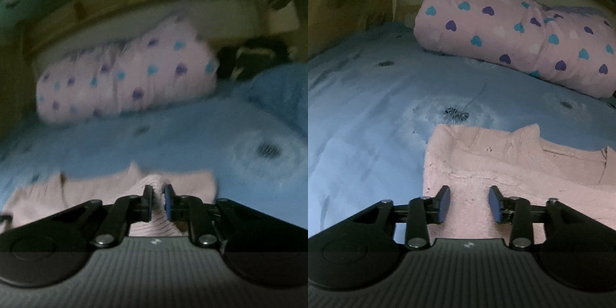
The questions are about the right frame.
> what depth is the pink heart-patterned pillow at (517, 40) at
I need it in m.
~0.480 meters
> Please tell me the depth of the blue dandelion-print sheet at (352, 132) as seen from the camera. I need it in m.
~0.248 meters
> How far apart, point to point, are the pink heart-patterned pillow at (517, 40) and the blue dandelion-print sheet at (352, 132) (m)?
~0.552 meters
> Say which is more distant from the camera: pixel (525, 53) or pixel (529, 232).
pixel (525, 53)
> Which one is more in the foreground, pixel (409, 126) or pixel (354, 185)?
pixel (354, 185)
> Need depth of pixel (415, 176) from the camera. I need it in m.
~0.209 meters
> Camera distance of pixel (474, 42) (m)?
~0.530 meters
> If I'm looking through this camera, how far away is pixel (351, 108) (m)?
~0.297 meters
